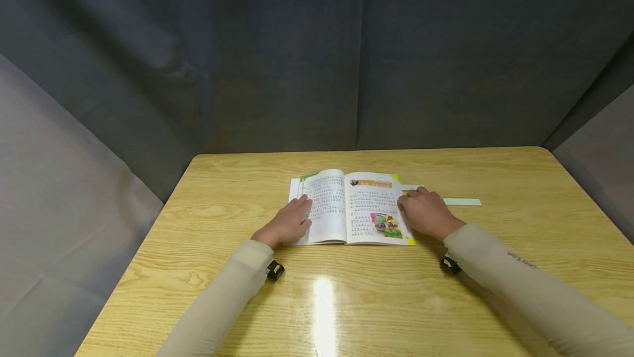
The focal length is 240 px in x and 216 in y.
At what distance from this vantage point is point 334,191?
562 millimetres

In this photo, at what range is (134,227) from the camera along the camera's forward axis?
0.554m

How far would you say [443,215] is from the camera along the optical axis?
1.382 feet

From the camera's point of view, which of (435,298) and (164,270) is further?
(164,270)

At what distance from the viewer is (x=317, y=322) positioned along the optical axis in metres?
0.416

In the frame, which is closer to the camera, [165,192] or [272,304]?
[272,304]

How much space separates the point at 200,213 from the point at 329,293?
1.260 ft

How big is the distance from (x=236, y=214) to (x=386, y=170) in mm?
400

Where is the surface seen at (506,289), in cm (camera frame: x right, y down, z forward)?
(26.1, 16.4, 32.0)

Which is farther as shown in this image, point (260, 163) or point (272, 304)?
point (260, 163)

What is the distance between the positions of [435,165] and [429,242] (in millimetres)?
246

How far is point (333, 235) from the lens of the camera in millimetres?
508

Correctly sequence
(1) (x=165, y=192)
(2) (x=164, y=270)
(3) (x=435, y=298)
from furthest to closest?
(1) (x=165, y=192)
(2) (x=164, y=270)
(3) (x=435, y=298)

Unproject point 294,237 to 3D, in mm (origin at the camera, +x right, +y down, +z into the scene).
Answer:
(-27, 130, 472)

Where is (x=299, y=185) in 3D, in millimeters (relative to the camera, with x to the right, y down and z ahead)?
(-24, 22, 634)

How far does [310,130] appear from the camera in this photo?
64.7cm

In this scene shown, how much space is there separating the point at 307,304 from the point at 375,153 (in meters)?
0.463

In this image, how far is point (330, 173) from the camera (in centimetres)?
60.5

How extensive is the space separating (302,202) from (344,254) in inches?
6.22

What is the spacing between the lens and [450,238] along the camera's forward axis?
1.251 feet

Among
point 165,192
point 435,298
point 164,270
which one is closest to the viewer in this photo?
point 435,298

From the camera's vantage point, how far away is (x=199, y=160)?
0.769 meters

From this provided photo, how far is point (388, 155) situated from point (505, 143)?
0.295 meters
